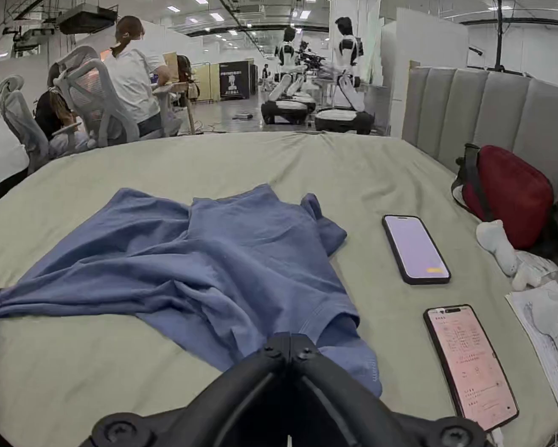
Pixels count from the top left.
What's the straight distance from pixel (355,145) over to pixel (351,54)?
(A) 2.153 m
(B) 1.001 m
A
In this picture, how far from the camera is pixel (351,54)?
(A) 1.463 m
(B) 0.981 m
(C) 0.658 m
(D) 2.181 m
D
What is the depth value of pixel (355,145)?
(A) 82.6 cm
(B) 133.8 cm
A
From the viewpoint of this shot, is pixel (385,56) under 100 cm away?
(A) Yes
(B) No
B
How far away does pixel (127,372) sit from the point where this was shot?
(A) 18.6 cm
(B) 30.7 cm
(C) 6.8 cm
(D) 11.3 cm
A
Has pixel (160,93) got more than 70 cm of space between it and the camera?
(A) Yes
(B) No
A
